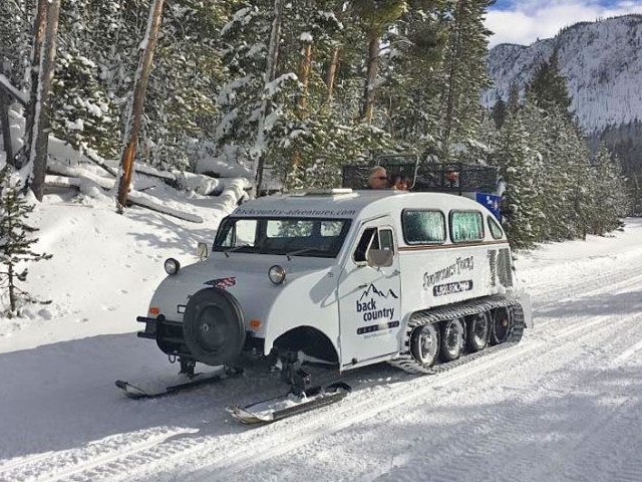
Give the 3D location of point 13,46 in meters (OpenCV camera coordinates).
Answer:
(-11.45, -7.23, 21.62)

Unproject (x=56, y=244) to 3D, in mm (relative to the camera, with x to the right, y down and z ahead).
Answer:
(-5903, 78, 12958)

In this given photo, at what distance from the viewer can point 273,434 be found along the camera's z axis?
5.74m

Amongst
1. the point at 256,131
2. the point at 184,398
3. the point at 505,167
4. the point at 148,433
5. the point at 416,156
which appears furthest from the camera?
the point at 505,167

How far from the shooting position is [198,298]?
6251 millimetres

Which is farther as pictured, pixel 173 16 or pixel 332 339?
pixel 173 16

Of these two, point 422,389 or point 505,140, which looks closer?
point 422,389

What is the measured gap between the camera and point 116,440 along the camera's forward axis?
557 cm

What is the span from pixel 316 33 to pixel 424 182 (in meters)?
8.73

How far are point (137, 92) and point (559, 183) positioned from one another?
35.1 meters

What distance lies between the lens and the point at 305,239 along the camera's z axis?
24.5 ft

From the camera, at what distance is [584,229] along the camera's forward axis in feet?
161

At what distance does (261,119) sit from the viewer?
56.7 feet

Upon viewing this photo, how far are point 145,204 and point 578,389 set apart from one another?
529 inches

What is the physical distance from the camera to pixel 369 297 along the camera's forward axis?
7.17 m

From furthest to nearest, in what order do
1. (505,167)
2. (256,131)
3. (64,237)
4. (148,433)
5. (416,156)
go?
(505,167), (256,131), (64,237), (416,156), (148,433)

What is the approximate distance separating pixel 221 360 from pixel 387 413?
1912mm

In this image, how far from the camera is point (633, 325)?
11.1 meters

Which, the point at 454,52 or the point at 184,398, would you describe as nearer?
the point at 184,398

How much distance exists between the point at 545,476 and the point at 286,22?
1864cm

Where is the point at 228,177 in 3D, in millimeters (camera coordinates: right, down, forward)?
(-3746, -2572, 23404)

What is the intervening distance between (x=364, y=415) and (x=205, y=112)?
54.6 ft

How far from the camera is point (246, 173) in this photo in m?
23.5
